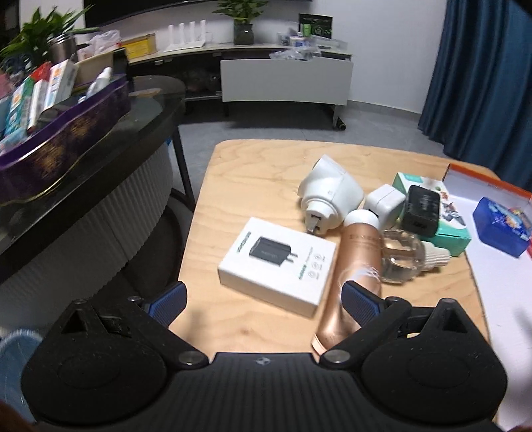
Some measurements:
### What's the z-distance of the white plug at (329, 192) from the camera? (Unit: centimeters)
21.0 cm

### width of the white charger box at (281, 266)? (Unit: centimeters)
7.4 cm

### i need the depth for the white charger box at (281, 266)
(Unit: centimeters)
17.5 cm

